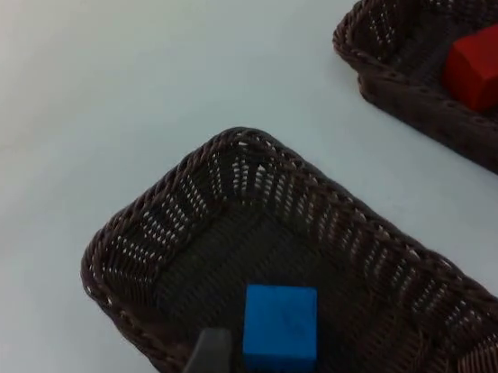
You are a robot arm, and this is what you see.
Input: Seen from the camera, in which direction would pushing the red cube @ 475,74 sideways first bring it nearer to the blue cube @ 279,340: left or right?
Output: left
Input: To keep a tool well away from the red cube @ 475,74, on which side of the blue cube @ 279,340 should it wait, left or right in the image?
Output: left
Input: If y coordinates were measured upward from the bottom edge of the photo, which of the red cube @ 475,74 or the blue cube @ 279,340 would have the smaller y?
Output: the blue cube
